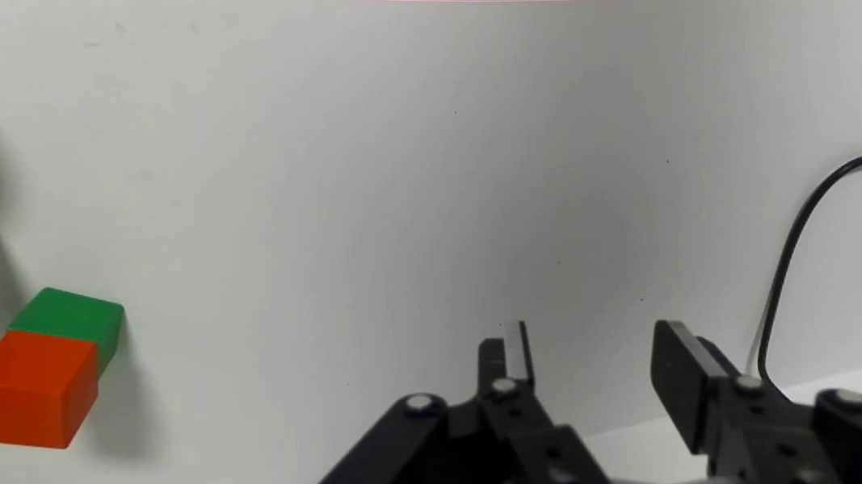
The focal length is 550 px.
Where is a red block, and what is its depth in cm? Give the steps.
Pixel: (35, 386)
Edges: (30, 444), (40, 334)
Apparent size = sqrt((40 - 30)^2 + (444 - 334)^2) = 110 px
Physical size: about 6.9 cm
Depth = focal length * physical size / apparent size = 550 * 6.9 / 110 = 34.5 cm
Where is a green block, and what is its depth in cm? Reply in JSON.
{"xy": [72, 315], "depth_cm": 38.3}
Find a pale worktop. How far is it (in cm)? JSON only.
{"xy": [337, 178], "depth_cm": 38.2}
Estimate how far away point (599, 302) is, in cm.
47.3
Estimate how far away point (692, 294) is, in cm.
48.2
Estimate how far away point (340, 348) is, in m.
0.459
